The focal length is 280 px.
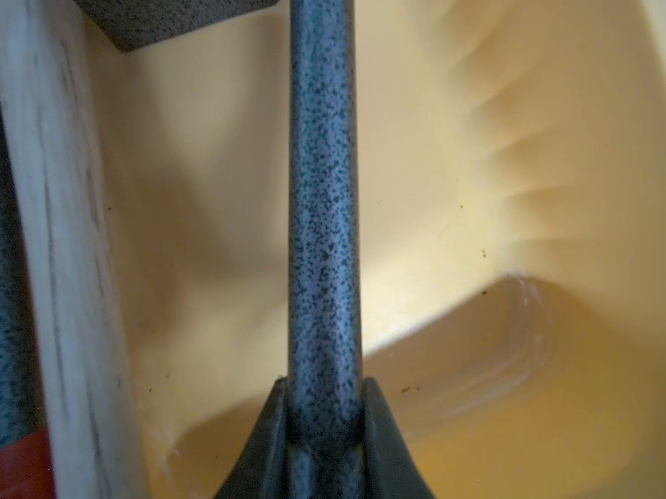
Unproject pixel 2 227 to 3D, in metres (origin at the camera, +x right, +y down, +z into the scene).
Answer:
(-0.093, -0.006, 0.075)

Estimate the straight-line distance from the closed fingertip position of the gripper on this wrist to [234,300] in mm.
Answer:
80

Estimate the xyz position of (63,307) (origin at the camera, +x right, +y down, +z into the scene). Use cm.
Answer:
(-7.5, 1.5, 7.5)

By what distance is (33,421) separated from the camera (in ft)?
0.24

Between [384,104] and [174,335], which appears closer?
[384,104]

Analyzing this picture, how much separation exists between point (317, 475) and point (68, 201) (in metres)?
0.10

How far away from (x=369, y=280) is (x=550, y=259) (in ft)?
0.28

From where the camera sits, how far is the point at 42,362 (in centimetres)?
7.3

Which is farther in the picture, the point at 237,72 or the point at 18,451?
the point at 237,72

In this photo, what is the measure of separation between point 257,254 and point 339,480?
10.2 cm

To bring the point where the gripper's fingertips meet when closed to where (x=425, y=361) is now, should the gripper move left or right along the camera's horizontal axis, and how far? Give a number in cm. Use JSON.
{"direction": "right", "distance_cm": 5.3}

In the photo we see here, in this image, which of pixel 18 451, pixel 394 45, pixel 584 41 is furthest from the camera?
pixel 394 45

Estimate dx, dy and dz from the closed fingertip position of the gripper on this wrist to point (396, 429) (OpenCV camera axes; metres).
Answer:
(0.019, -0.005, -0.023)

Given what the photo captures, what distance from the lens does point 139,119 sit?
5.39 inches

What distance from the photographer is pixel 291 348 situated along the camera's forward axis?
77 mm

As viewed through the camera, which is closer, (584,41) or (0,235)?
(0,235)

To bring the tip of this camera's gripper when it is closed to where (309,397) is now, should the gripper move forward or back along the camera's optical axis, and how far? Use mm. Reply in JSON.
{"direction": "back", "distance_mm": 23}

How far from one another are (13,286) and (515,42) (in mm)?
196

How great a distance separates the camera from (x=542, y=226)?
13.6 centimetres

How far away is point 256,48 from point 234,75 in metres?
0.02

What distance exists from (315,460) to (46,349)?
76 mm

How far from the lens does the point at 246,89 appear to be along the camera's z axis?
13.4cm

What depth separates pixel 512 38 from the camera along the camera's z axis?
0.12 m

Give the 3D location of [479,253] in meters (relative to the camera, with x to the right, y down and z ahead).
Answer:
(0.074, 0.001, 0.144)

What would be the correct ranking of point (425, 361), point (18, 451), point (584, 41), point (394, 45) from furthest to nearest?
point (425, 361) > point (394, 45) > point (584, 41) > point (18, 451)

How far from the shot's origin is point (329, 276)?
76mm

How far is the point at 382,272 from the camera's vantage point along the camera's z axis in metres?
0.15
